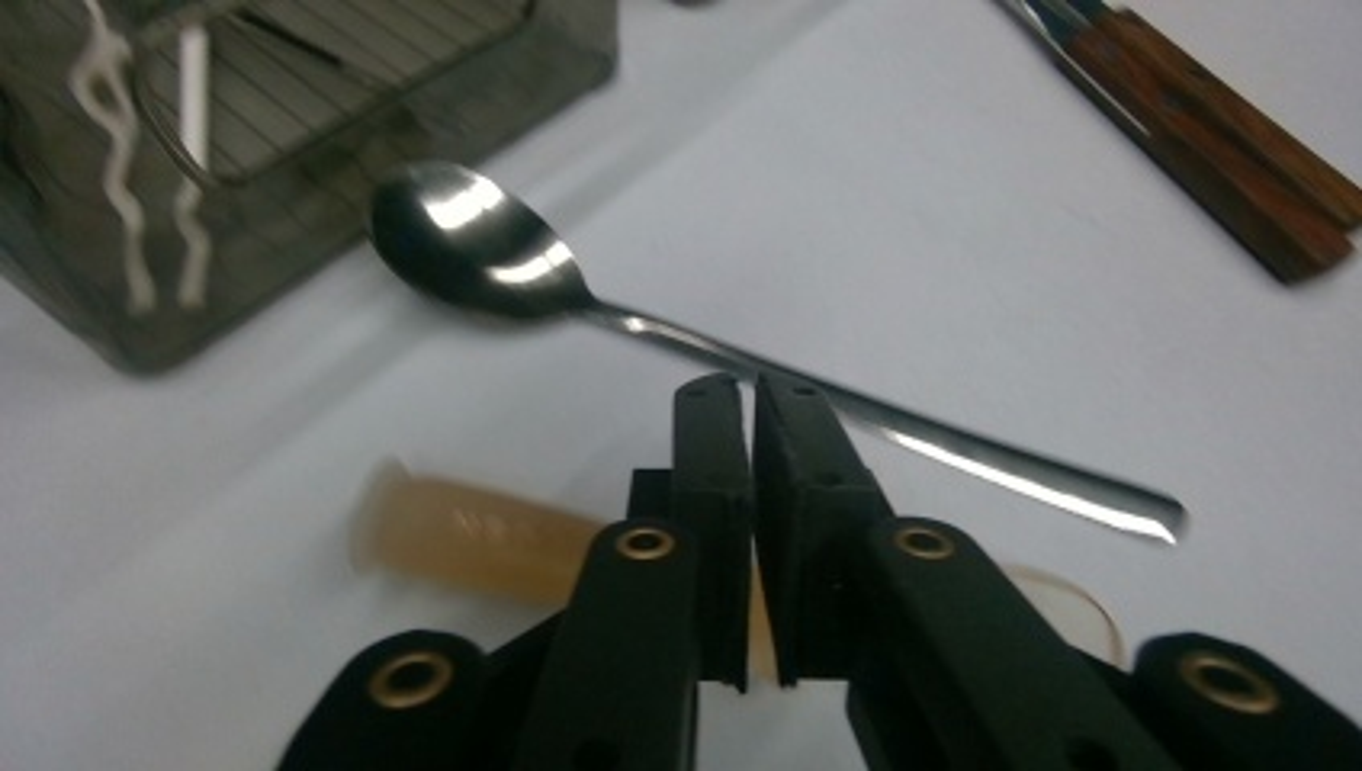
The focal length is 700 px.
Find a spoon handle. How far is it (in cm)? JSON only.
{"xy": [1109, 502], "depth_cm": 14.5}
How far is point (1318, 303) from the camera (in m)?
0.176
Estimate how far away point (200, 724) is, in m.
0.116
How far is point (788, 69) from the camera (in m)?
0.213
